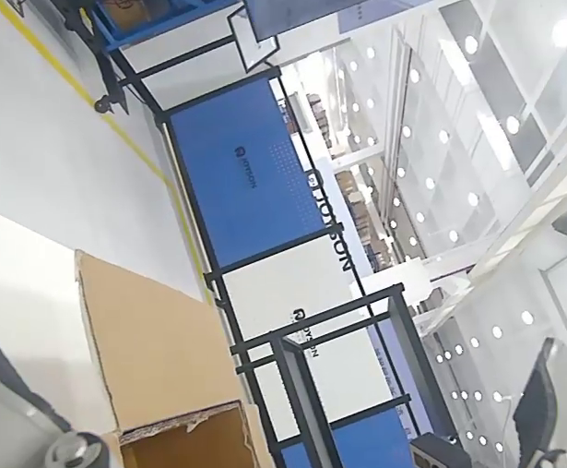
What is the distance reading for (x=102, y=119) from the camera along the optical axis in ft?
9.656

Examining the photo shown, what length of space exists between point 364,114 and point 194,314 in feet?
17.312

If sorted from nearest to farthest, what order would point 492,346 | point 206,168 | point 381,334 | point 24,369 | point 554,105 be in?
point 24,369
point 381,334
point 206,168
point 554,105
point 492,346

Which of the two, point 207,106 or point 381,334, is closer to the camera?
point 381,334

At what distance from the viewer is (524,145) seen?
5.062 metres

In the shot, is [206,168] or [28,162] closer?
[28,162]

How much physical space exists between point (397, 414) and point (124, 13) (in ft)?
11.062

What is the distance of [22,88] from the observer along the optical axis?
7.021ft

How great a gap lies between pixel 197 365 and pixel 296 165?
11.366 ft

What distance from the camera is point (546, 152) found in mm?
4900

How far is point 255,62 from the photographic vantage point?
11.311ft

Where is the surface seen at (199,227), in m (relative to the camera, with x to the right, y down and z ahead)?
(-0.687, -0.044, 3.805)

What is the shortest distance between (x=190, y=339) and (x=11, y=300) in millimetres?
192

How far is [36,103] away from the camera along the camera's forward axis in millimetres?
2214

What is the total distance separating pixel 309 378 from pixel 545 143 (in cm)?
480.8

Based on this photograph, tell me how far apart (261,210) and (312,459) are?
2.838 meters

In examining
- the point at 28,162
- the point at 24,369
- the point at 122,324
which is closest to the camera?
the point at 122,324

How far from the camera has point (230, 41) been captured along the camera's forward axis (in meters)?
3.603

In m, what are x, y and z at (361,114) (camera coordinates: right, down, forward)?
(0.920, -1.380, 5.435)

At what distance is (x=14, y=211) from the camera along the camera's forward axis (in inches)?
66.93

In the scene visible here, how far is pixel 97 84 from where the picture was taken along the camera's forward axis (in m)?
3.079

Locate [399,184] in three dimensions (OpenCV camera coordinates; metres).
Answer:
(1.494, -0.641, 5.803)

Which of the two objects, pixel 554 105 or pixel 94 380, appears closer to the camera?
pixel 94 380
